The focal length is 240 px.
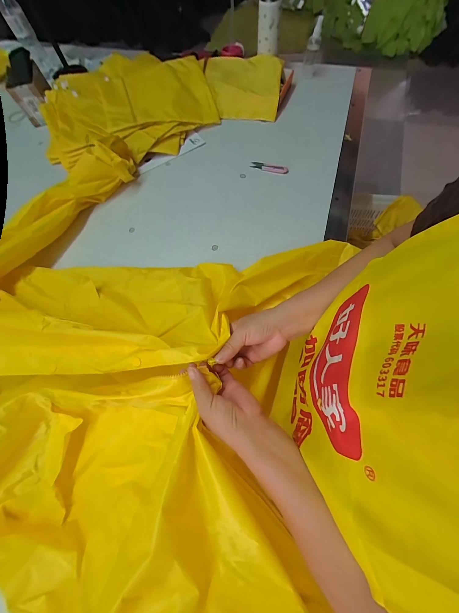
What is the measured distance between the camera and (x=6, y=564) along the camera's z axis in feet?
0.956

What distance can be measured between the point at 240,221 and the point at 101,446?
1.754 ft

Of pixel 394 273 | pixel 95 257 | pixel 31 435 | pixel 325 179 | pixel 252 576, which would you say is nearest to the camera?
pixel 394 273

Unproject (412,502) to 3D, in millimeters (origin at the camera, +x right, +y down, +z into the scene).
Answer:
(113, 121, 146)

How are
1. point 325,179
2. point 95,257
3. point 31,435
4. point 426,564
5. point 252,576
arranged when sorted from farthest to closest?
point 325,179
point 95,257
point 31,435
point 252,576
point 426,564

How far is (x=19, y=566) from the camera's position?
286 mm

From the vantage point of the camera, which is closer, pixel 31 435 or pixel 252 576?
pixel 252 576

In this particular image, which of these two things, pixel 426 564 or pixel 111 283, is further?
pixel 111 283

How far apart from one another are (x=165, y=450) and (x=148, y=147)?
29.27 inches

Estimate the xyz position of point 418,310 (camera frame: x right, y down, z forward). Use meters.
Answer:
(0.146, 0.003, 0.182)

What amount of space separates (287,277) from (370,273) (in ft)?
0.692

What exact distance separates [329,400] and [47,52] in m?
1.462

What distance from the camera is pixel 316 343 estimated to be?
0.327m

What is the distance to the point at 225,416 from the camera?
0.280m

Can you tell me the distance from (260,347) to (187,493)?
193 millimetres

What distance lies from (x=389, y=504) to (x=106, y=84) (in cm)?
112.2

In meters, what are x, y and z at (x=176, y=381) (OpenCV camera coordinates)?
(-0.068, 0.097, 0.304)

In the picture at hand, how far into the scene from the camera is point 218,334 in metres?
0.349

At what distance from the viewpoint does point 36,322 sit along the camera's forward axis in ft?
1.200

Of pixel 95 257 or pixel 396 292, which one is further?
pixel 95 257

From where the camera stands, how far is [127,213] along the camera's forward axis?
61.2cm

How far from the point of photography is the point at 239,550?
0.827 feet

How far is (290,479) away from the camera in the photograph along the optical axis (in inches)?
9.69
